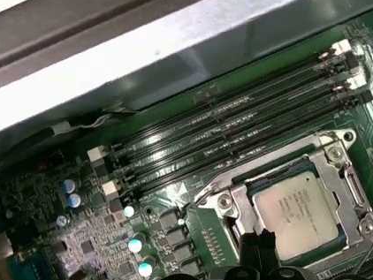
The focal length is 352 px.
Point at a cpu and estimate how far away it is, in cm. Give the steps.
Position in the image: (296, 214)
Endpoints: (281, 181), (314, 248)
Size in pixels = sqrt((314 - 281)^2 + (248 - 181)^2) = 75 px
Actual size ≈ 4.3 cm
Depth = focal length * actual size / size in pixels = 352 * 4.3 / 75 = 20.2 cm
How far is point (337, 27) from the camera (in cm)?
20.2
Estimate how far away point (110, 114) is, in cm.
19.2
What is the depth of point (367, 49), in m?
0.208
